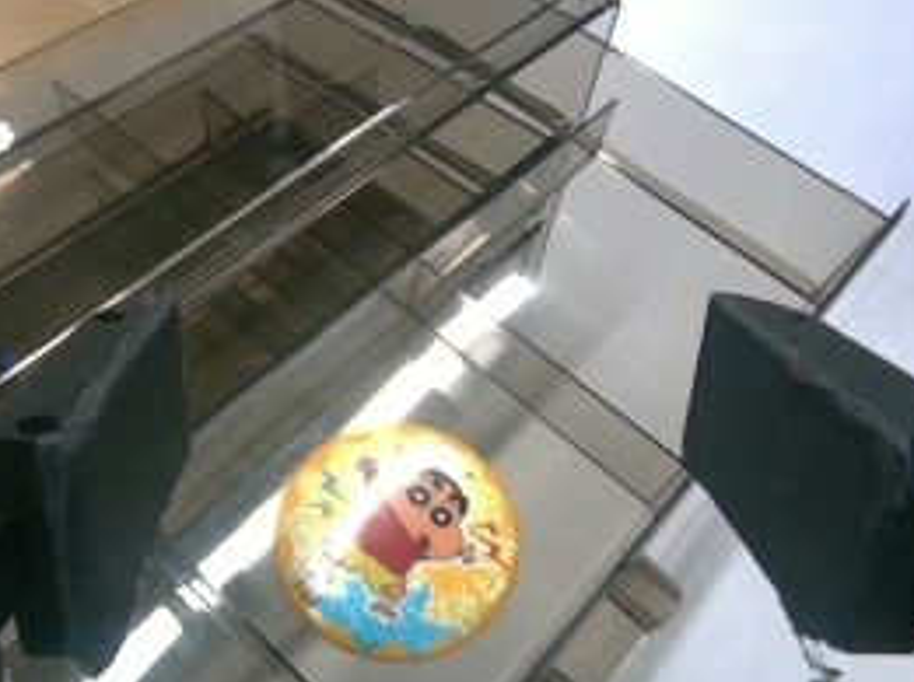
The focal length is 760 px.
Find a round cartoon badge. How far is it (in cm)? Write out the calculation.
Location: (393, 540)
Opposite edges: (278, 542), (516, 542)
Apparent size = 516 − 278 = 238 px
Real size ≈ 4.2 cm
Depth = focal length × real size / apparent size = 760 × 4.2 / 238 = 13.4 cm
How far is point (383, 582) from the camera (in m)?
0.13
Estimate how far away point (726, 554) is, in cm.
21.5
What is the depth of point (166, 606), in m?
0.20
